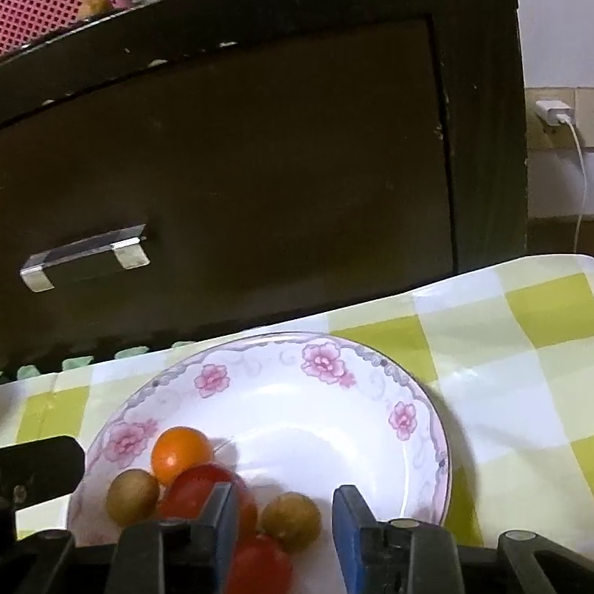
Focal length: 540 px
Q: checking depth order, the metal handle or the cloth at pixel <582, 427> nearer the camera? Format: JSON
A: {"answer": "cloth"}
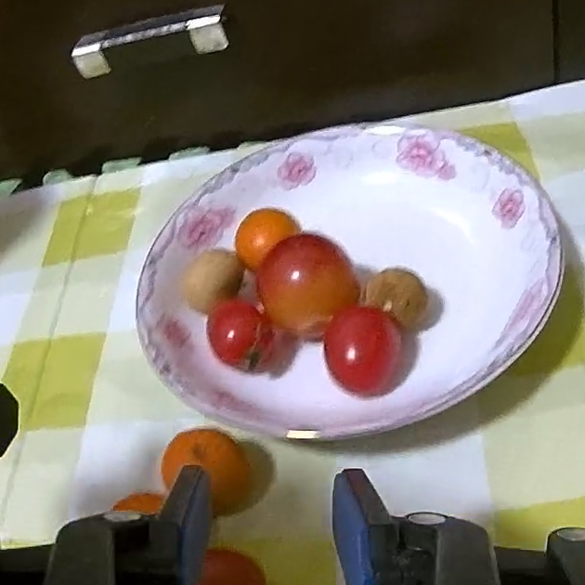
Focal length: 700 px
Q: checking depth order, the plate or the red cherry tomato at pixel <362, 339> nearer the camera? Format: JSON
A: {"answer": "red cherry tomato"}
